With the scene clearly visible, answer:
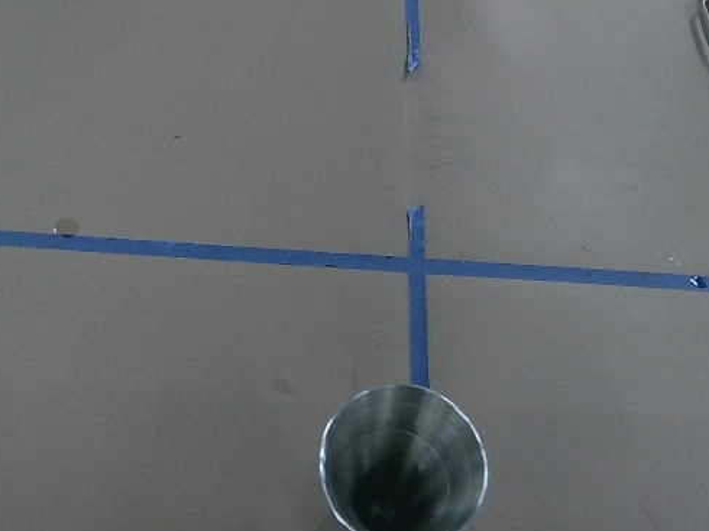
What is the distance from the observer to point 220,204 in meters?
0.380

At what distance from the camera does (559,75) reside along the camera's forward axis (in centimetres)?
46.0

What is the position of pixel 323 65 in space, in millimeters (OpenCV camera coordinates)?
(-21, -133, 450)

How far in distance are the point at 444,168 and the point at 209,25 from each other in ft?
0.639

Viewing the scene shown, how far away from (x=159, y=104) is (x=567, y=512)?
0.325 meters

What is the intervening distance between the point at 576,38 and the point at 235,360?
0.339 meters

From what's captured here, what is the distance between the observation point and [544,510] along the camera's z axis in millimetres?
298

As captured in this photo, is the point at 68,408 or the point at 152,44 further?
the point at 152,44

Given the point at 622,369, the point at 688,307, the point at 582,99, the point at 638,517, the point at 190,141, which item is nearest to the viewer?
the point at 638,517

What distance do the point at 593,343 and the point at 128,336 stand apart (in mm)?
236

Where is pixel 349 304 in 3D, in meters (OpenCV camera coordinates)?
(-0.003, 0.020, 0.350)

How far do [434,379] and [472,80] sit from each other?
0.221 metres

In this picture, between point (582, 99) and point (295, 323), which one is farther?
point (582, 99)

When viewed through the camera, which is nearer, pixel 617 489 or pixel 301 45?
pixel 617 489

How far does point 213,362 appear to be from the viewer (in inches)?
12.89

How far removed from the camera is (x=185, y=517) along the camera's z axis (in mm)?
287

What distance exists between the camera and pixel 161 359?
32.7 cm

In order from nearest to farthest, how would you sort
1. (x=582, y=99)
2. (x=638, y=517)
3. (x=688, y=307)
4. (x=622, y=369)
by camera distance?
(x=638, y=517), (x=622, y=369), (x=688, y=307), (x=582, y=99)

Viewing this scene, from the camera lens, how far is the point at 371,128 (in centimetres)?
42.1

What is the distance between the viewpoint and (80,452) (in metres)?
0.299

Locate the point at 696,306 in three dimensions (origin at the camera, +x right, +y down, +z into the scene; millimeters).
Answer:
(186, 22, 364)

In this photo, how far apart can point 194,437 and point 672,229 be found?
29.1cm

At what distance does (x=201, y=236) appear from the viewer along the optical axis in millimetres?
368
